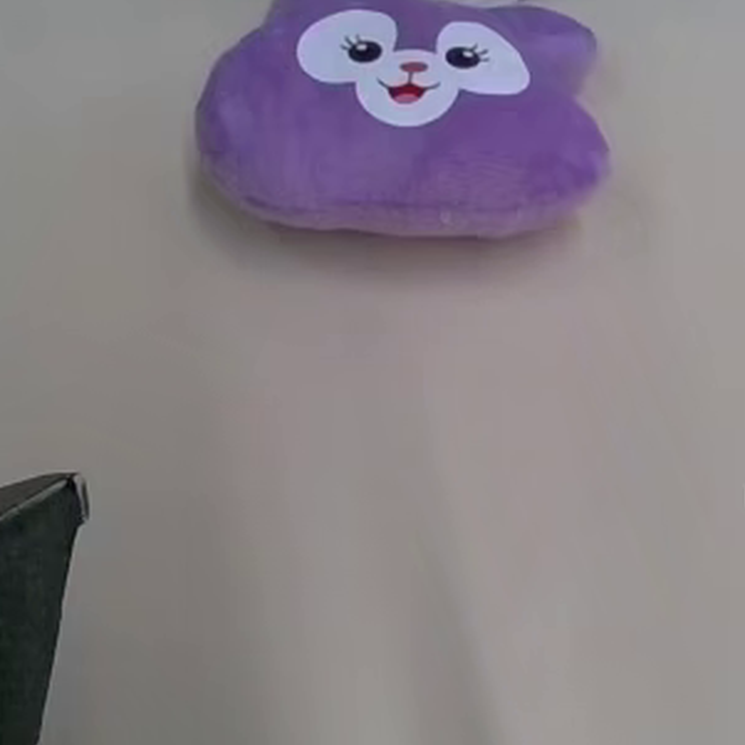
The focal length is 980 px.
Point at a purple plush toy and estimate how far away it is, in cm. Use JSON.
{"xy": [384, 107], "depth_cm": 23.1}
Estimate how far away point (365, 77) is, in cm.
23.4
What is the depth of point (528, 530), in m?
0.21
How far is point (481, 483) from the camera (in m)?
0.22
